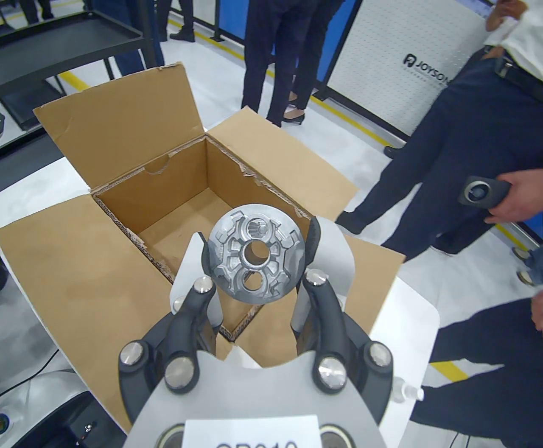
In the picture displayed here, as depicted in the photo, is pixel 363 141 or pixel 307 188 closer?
pixel 307 188

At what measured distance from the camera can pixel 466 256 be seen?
1406 mm

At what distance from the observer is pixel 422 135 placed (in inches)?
27.91

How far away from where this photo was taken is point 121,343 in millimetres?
193

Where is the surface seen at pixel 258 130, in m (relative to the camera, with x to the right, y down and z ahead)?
(-0.019, -0.188, 0.413)

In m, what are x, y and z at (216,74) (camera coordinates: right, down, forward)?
(-0.490, -1.432, 1.895)

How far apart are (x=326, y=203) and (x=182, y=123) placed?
29.5 centimetres

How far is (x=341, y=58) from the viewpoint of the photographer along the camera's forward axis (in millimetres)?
1777

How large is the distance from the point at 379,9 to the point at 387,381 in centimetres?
233.9

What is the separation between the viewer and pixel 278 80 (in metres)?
1.263

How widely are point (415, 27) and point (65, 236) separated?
2.331 m

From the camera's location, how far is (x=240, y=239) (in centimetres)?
11.8

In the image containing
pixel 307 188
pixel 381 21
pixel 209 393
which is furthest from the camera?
pixel 381 21

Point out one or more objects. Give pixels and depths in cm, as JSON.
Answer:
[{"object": "round metal disc", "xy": [231, 254], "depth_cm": 11.8}]

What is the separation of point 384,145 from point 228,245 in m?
2.273

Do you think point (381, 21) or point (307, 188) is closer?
point (307, 188)

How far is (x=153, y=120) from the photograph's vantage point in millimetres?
321

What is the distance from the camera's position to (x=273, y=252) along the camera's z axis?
118 mm
